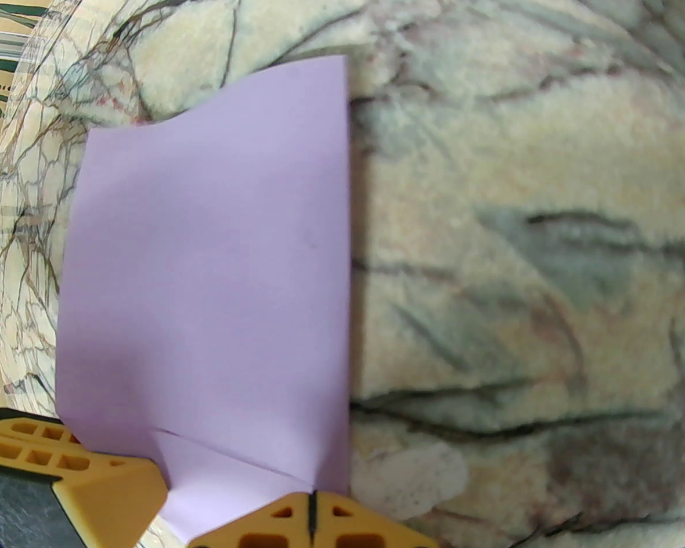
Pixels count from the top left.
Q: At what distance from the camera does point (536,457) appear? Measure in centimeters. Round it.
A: The camera is 6 cm from point (536,457).
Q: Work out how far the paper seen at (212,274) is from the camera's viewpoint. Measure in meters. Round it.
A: It's about 0.10 m away.
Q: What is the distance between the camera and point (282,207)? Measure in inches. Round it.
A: It's about 4 in away.
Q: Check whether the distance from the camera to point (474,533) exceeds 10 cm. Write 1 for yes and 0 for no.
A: 0
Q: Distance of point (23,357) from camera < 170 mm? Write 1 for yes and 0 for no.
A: 0
